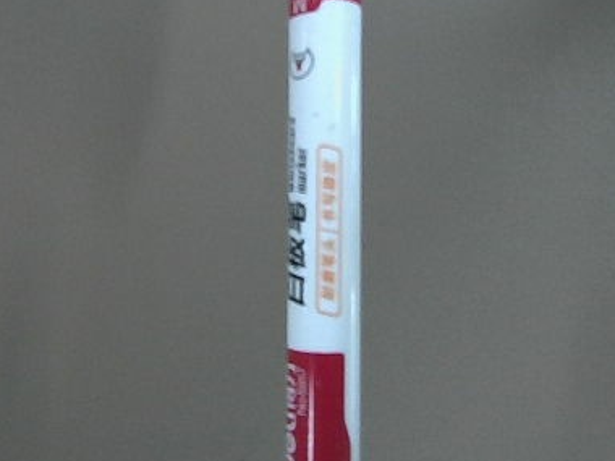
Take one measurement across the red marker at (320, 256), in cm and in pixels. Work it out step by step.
Physical size ≈ 1.3 cm
Edge pixels: (288, 256), (360, 256)
Apparent size = 360 − 288 = 72 px
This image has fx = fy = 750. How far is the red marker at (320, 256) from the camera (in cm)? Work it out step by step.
Distance from the camera = focal length × physical size / apparent size = 750 × 1.3 / 72 = 13.5 cm
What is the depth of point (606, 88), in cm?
33.2
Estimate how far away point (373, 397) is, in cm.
30.9
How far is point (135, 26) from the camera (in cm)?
31.2
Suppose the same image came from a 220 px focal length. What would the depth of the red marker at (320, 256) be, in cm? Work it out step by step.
Distance from the camera = focal length × physical size / apparent size = 220 × 1.3 / 72 = 4.0 cm
